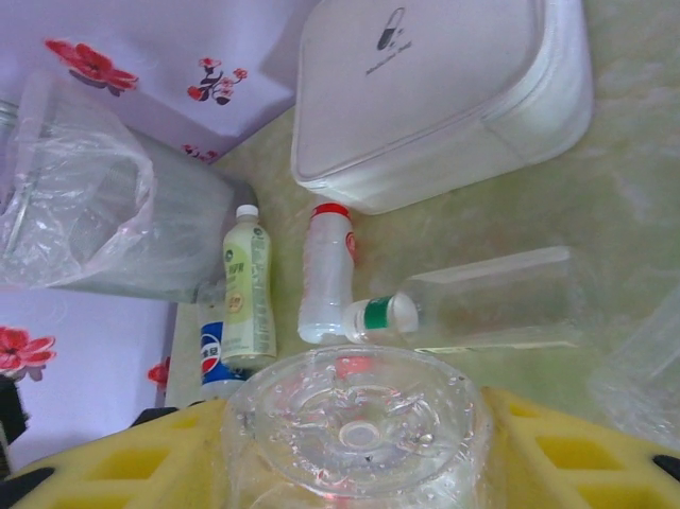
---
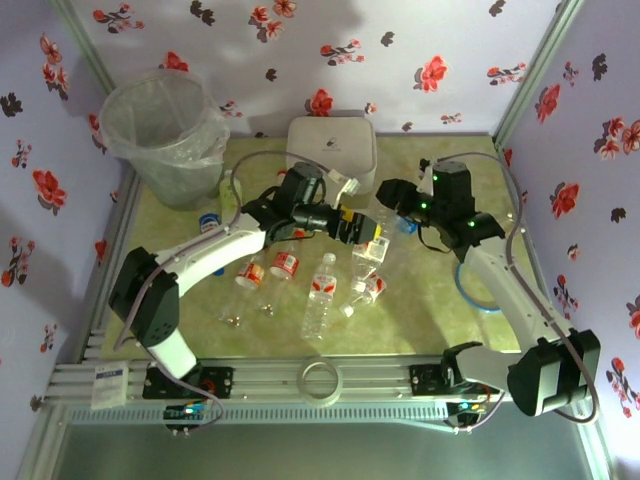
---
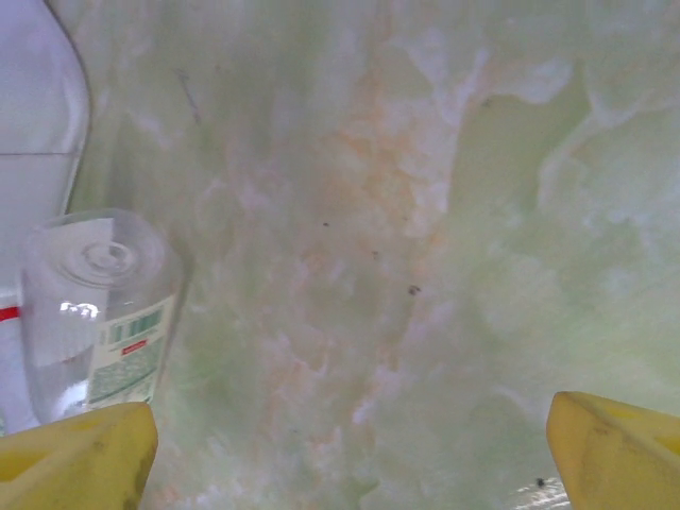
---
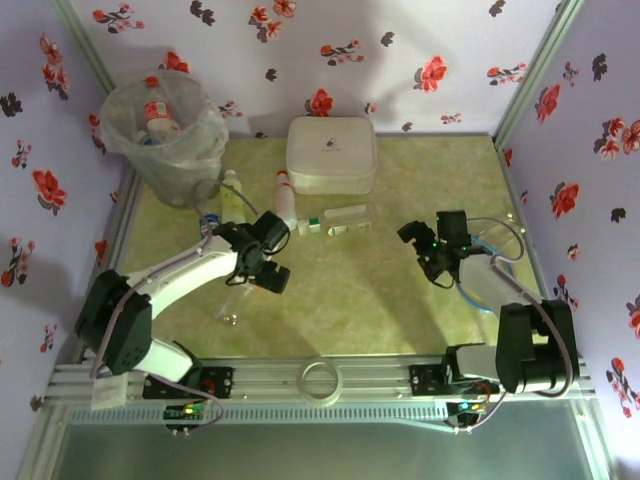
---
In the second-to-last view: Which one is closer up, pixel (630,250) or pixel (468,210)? Pixel (630,250)
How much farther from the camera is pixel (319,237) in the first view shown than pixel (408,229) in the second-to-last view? 29.1 centimeters
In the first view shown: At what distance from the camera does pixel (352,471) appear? Approx. 7.7 centimeters
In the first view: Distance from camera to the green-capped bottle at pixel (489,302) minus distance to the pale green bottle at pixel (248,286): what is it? Approx. -23.7 centimeters
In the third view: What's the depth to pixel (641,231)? Approx. 9.9 centimeters
